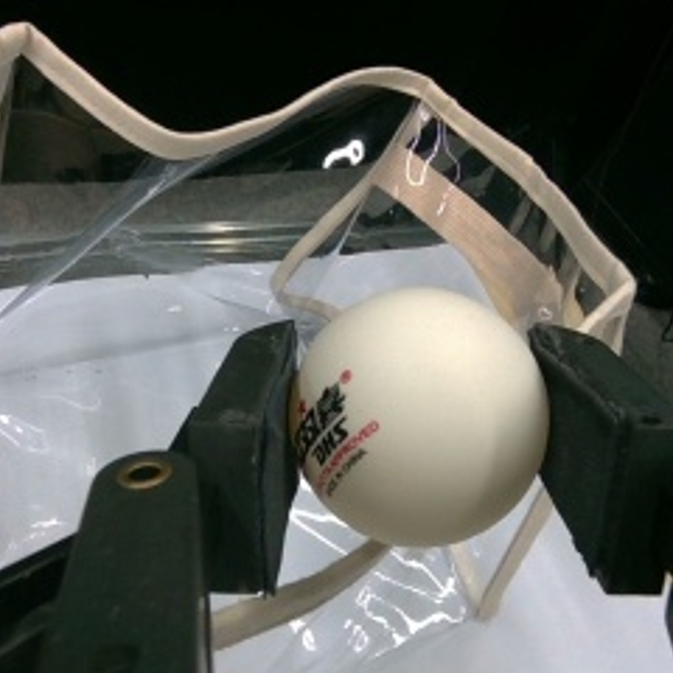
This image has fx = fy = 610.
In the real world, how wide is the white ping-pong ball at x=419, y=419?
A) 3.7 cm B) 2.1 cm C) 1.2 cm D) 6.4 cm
A) 3.7 cm
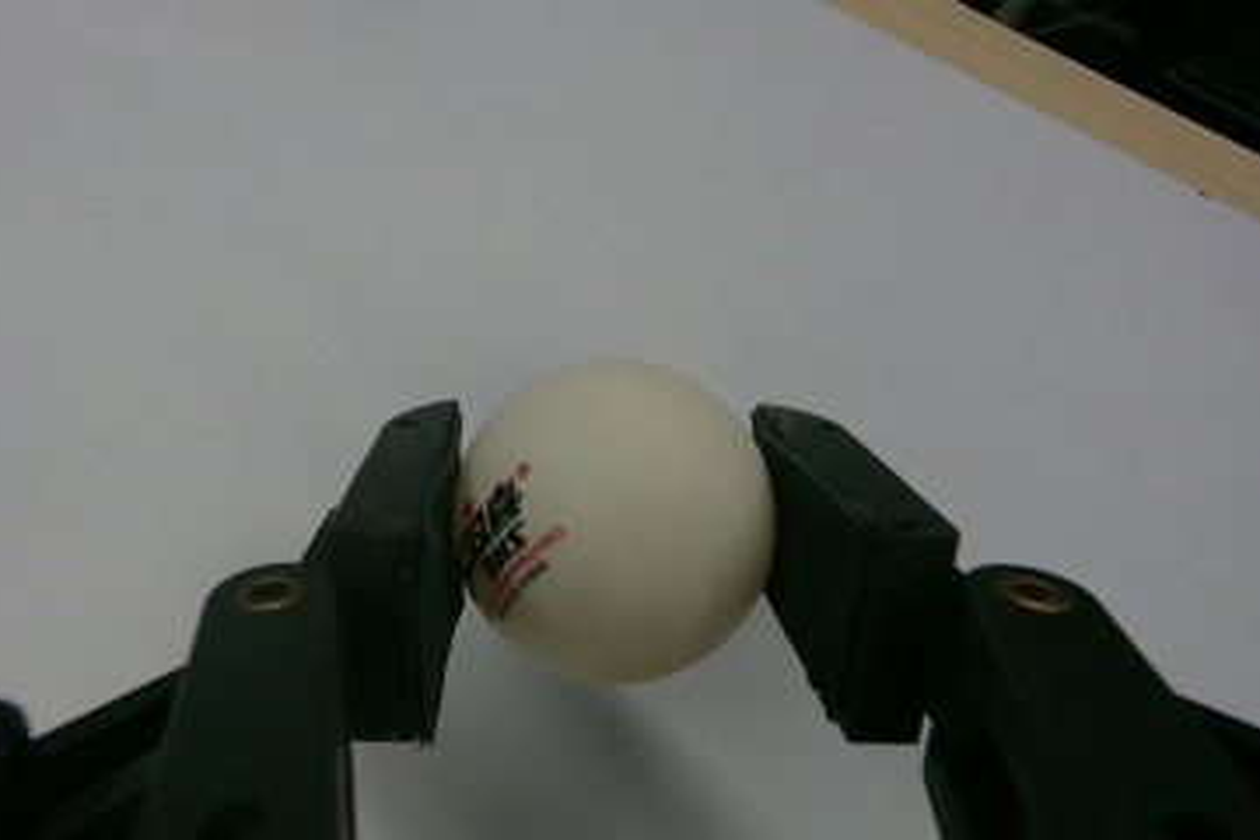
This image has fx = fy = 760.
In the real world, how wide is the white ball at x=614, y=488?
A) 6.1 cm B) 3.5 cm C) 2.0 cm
B) 3.5 cm
